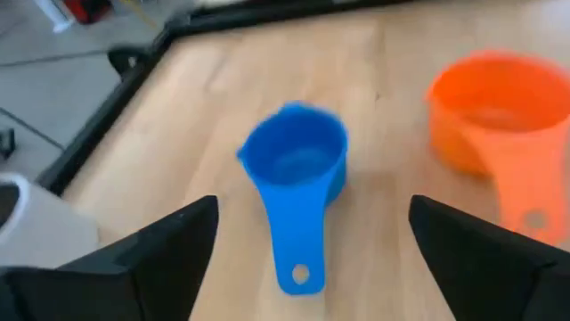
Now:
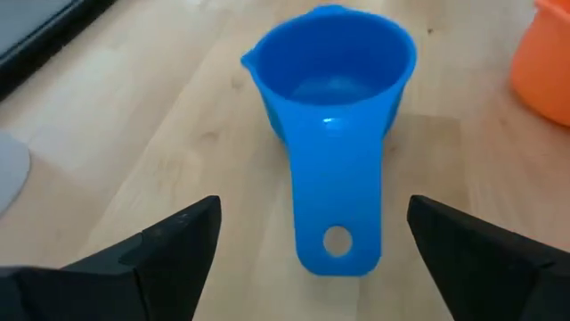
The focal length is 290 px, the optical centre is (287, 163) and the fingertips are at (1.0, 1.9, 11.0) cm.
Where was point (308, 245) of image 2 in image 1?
[284, 277]
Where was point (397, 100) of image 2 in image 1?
[342, 170]
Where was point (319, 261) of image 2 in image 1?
[290, 287]
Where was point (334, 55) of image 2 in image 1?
[300, 137]
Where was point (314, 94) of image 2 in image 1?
[289, 169]
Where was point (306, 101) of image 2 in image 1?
[280, 179]
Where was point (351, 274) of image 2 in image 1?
[309, 294]
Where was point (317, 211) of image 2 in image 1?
[288, 255]
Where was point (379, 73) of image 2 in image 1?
[328, 150]
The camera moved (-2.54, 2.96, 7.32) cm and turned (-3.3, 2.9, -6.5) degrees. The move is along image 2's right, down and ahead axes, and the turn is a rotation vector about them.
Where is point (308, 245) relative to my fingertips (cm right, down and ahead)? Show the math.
Match in image 1: (284, 277)
Lens distortion: small
Corrected for the turn = (284, 277) rotated by (3.3, -2.9, 6.5) degrees = (258, 257)
Disparity in x = 258 - 308 = -50 px
Pixels from centre = 258 - 287 = -29 px
Depth = (focal length · move right - pixels from centre · move ahead) / disparity = (290 · (-2.54) - (-29) · 7.32) / (-50) = (-736.6 - (-212.28)) / (-50) = -524.32 / (-50) = 10.5 cm
Right of the camera = (x - centre x) · depth / focal length = (308 - 287) · 10.5 / 290 = 0.8 cm
Down from the camera = (y - centre y) · depth / focal length = (245 - 163) · 10.5 / 290 = 3.0 cm
From the fingertips = (right, down, depth) - fingertips = (0.8, 3.0, 10.5) - (1.0, 1.9, 11.0) = (-0.2, 1.1, -0.5) cm
If I closed now, would that point be between the fingertips? yes
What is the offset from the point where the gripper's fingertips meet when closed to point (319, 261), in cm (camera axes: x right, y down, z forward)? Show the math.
Match in image 1: (290, 287)
Lens distortion: small
Corrected for the turn = (290, 287) rotated by (3.3, -2.9, 6.5) degrees = (263, 267)
Disparity in x = 263 - 319 = -56 px
Pixels from centre = 263 - 287 = -24 px
Depth = (focal length · move right - pixels from centre · move ahead) / disparity = (290 · (-2.54) - (-24) · 7.32) / (-56) = (-736.6 - (-175.68)) / (-56) = -560.92 / (-56) = 10.0 cm
Right of the camera = (x - centre x) · depth / focal length = (319 - 287) · 10.0 / 290 = 1.1 cm
Down from the camera = (y - centre y) · depth / focal length = (261 - 163) · 10.0 / 290 = 3.4 cm
From the fingertips = (right, down, depth) - fingertips = (1.1, 3.4, 10.0) - (1.0, 1.9, 11.0) = (0.1, 1.5, -1.0) cm
If I closed now, would that point be between the fingertips? maybe
